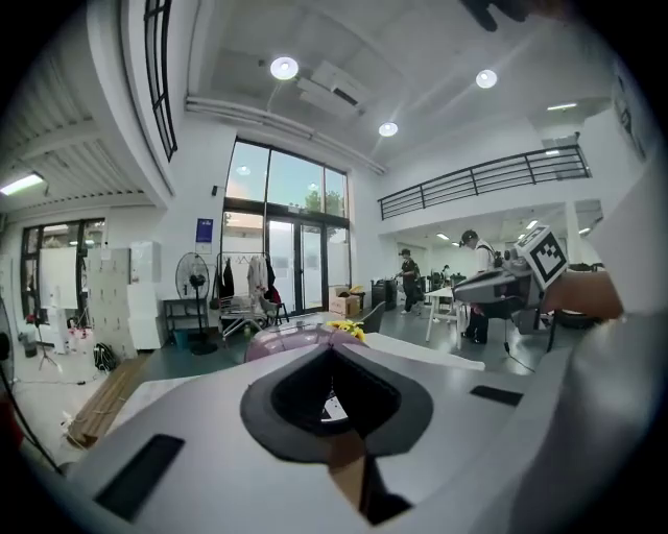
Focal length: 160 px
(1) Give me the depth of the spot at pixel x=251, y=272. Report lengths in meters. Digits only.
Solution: 2.93
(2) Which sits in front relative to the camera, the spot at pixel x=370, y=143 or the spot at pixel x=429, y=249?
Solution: spot at pixel x=370, y=143
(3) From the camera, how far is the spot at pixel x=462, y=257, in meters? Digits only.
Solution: 4.93
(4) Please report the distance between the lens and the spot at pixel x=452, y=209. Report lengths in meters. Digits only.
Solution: 3.55
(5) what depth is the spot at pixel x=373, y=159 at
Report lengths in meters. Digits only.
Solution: 5.00
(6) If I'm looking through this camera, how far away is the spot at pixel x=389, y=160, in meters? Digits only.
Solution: 5.11
